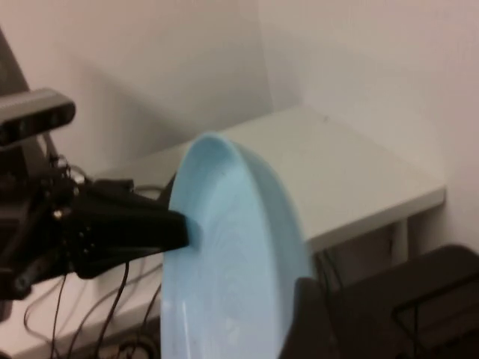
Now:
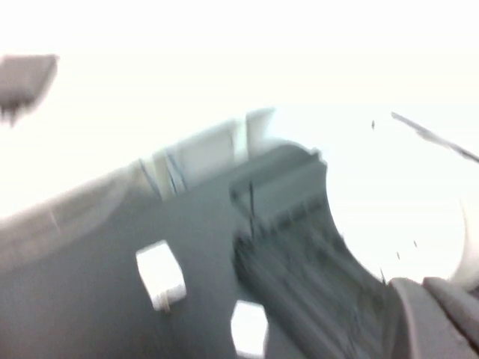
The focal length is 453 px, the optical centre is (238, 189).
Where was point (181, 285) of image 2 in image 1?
out of view
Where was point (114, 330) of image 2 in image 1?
out of view
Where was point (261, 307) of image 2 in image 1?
out of view
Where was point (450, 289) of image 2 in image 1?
on the gripper
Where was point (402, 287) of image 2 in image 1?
on the gripper
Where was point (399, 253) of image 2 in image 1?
out of view
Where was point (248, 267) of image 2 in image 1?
out of view
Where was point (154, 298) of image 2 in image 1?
out of view
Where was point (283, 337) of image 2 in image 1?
out of view
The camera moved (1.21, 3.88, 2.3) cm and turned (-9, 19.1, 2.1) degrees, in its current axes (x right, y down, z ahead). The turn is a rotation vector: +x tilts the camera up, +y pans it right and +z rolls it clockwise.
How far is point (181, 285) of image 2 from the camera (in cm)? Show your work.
Match in image 1: out of view, so can't triangulate
Depth ≈ 61.0 cm
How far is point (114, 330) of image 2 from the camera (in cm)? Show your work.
Match in image 1: out of view, so can't triangulate
Depth ≈ 57.9 cm
